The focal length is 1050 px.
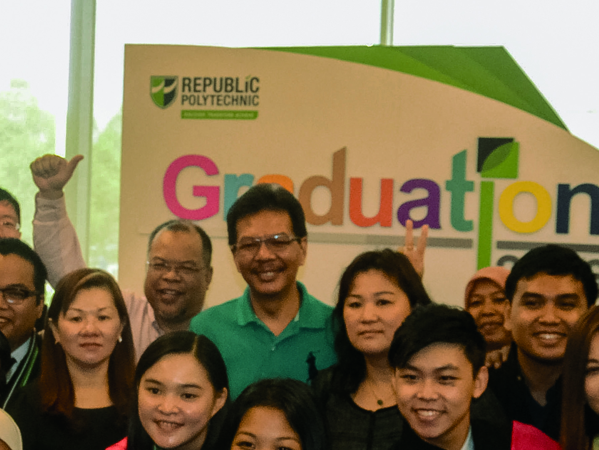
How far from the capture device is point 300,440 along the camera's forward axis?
2476 millimetres

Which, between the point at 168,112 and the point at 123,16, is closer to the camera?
the point at 168,112

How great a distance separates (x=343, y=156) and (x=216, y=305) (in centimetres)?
119

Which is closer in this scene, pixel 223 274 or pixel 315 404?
pixel 315 404

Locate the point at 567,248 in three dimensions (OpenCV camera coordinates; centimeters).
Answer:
(93, 9, 380)

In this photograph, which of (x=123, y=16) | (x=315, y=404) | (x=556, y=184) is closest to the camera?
(x=315, y=404)

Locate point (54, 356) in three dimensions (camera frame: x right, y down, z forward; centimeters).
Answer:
(-74, 39, 307)

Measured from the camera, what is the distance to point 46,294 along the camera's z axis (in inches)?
226

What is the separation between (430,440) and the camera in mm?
2550

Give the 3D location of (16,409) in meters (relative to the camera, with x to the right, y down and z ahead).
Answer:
(-0.84, 0.55, 3.01)

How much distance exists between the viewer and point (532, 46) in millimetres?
5547

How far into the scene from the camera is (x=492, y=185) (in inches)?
185

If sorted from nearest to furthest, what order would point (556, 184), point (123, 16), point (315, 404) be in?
point (315, 404), point (556, 184), point (123, 16)

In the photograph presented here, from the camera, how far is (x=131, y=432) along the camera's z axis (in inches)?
107

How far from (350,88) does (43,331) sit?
2.10 m

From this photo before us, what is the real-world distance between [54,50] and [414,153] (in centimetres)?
237

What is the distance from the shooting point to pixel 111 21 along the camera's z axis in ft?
19.5

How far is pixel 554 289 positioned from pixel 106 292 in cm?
135

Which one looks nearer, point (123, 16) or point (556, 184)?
point (556, 184)

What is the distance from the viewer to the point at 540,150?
15.6 feet

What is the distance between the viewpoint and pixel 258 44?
19.1ft

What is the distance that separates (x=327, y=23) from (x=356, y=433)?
10.9ft

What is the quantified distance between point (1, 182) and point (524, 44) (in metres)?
2.98
